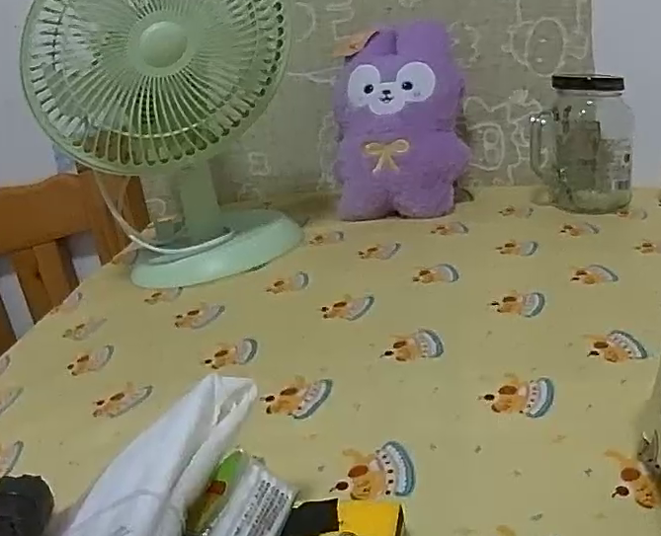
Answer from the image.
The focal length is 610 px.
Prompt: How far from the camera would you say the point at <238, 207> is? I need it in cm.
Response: 75.0 cm.

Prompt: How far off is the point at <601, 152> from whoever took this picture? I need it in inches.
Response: 21.4 in.

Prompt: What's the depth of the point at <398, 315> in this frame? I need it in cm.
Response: 39.4 cm.

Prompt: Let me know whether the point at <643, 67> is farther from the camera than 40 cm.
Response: Yep.

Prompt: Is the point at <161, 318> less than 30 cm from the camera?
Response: Nope.

